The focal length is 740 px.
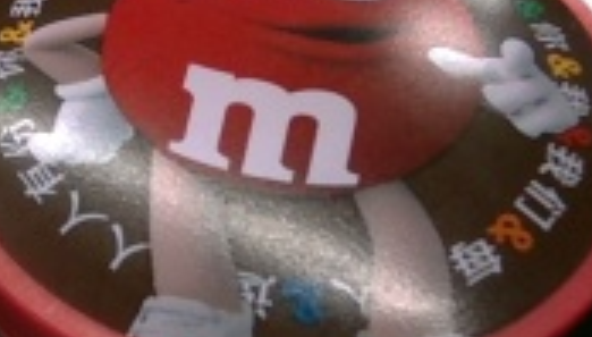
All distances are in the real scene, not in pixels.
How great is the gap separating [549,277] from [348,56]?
28 mm

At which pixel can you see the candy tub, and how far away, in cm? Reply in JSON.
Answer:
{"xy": [280, 229], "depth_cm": 6.2}

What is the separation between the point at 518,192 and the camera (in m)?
0.068

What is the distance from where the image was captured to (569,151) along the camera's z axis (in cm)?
7.2

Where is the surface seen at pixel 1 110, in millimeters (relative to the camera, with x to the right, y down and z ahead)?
(-27, -5, 66)

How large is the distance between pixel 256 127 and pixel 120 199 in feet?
0.047

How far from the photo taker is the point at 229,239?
0.200 feet

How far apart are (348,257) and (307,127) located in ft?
0.044

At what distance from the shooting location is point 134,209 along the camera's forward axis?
61 millimetres

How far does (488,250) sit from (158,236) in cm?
2.8

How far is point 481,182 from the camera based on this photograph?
0.224 ft

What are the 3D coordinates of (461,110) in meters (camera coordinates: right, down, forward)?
(0.015, -0.005, 0.073)

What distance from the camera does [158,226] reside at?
61 millimetres

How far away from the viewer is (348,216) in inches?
2.53

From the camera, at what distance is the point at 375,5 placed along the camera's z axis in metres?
0.079
